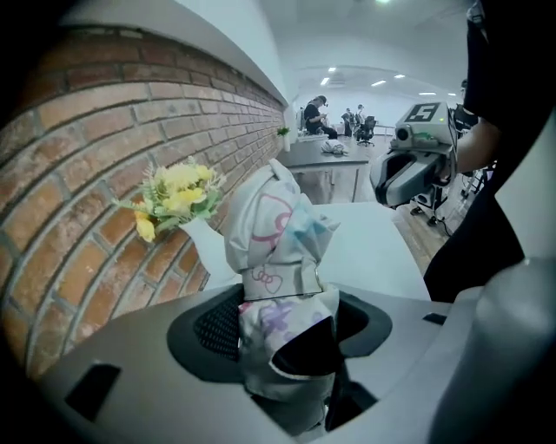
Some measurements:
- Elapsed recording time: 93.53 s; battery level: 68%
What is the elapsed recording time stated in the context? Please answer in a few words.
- 93.53 s
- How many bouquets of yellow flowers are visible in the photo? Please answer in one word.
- One
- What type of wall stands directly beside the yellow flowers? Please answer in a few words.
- A brick wall
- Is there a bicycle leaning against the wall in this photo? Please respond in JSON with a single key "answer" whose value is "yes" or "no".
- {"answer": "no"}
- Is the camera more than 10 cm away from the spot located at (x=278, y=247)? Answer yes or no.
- no
